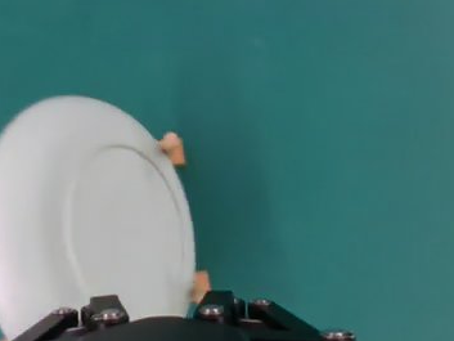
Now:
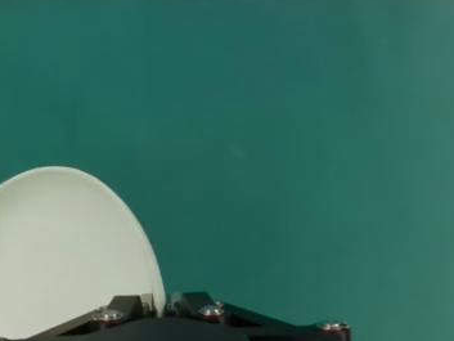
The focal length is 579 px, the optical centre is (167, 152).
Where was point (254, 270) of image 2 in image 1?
[315, 152]
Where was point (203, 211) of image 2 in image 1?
[252, 106]
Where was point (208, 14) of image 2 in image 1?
out of view
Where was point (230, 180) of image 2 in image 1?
[273, 70]
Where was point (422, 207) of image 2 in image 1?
out of view
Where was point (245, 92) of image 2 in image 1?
out of view
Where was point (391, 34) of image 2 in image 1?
out of view
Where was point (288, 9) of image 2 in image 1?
out of view
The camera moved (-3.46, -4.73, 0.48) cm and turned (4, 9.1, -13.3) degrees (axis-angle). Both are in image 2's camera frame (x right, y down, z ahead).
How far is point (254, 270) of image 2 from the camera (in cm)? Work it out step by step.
Same point in image 1: (315, 152)
Lens distortion: small
With the camera's turn undone = (315, 152) rotated by (-4, -9.1, 13.3) degrees = (213, 215)
Disparity in y = 215 - 270 = -55 px
Pixels from centre = 215 - 152 = 63 px
Depth = (focal length * move down - pixels from centre * move ahead) / disparity = (579 * (-4.73) - 63 * 0.48) / (-55) = (-2738.67 - 30.24) / (-55) = -2768.91 / (-55) = 50.3 cm
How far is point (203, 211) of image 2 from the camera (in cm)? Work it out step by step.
Same point in image 1: (252, 106)
Lens distortion: small
With the camera's turn undone = (252, 106) rotated by (-4, -9.1, 13.3) degrees = (164, 156)
Disparity in y = 156 - 211 = -55 px
Pixels from centre = 156 - 152 = 4 px
Depth = (focal length * move down - pixels from centre * move ahead) / disparity = (579 * (-4.73) - 4 * 0.48) / (-55) = (-2738.67 - 1.92) / (-55) = -2740.59 / (-55) = 49.8 cm
